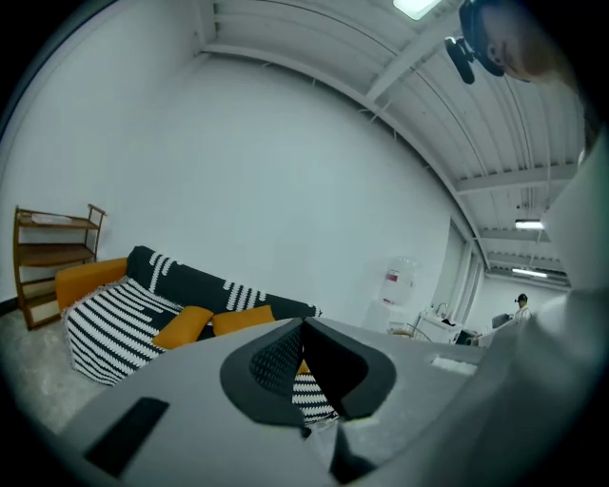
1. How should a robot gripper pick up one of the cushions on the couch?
Pinch an edge or corner, then lift gently.
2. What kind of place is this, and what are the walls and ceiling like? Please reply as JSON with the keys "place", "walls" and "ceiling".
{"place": "large indoor room with a sitting area", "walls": "plain white", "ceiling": "white with exposed beams and bright light panels"}
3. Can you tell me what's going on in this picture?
A fisheye view past a dark gripper shows a big white room with a couch draped in a black-and-white patterned throw, orange-yellow cushions, a wooden shelf beside it, a person wearing headgear at the upper right and another person in the background.
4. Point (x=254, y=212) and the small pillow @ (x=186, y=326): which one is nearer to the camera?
the small pillow @ (x=186, y=326)
